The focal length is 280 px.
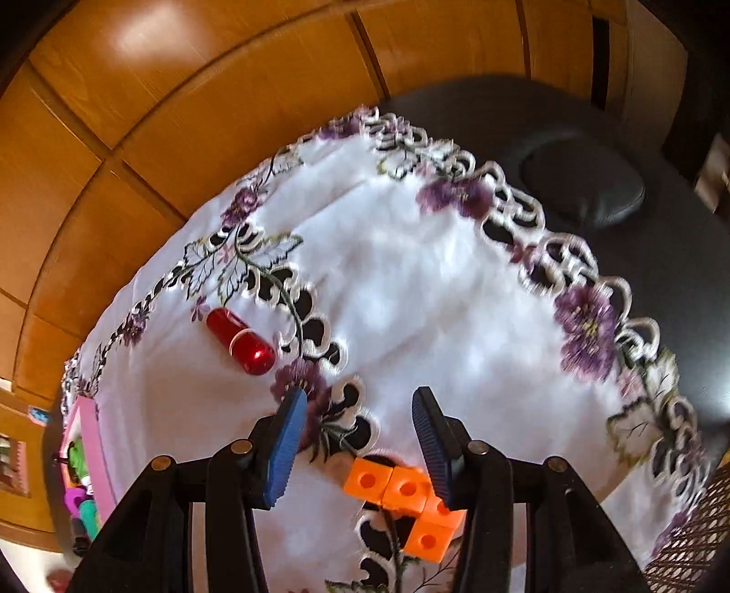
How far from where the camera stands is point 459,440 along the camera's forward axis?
80mm

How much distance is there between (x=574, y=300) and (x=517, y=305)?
40mm

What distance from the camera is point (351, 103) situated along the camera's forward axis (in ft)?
1.11

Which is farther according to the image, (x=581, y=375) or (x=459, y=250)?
(x=459, y=250)

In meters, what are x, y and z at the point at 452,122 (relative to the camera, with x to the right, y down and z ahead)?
(0.101, -0.213, 0.238)

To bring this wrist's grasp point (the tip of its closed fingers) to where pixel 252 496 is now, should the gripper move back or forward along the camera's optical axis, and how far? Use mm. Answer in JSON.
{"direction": "back", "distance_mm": 68}

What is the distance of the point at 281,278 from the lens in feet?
0.72

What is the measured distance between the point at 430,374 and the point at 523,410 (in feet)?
0.19

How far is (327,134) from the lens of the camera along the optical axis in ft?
0.95

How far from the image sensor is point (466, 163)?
0.678 ft

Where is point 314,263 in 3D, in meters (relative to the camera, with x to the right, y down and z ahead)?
(-0.034, -0.043, 0.212)

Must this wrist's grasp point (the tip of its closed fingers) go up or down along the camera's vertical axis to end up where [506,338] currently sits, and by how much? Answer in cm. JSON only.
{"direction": "up", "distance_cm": 2.5}

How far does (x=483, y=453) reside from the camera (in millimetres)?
71

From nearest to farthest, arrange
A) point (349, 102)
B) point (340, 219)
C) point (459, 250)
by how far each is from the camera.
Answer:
point (459, 250), point (340, 219), point (349, 102)

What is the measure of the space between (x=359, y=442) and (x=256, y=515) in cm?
9.3

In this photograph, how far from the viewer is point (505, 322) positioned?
148 mm

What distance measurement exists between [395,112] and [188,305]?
1.065 ft

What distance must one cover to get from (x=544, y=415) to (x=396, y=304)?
0.11m

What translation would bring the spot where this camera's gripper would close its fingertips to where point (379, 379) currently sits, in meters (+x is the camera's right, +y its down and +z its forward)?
(0.011, -0.001, 0.030)

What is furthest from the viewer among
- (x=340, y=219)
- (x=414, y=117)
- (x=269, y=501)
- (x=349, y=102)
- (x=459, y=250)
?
(x=349, y=102)

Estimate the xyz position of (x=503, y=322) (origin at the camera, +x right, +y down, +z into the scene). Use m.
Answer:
(0.084, 0.002, 0.148)

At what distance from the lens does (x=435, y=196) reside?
7.90 inches

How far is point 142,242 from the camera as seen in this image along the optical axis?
0.35 metres

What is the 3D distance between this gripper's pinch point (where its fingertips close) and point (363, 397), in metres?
0.03

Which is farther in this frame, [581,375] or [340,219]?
[340,219]

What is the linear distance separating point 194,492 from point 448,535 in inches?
4.18
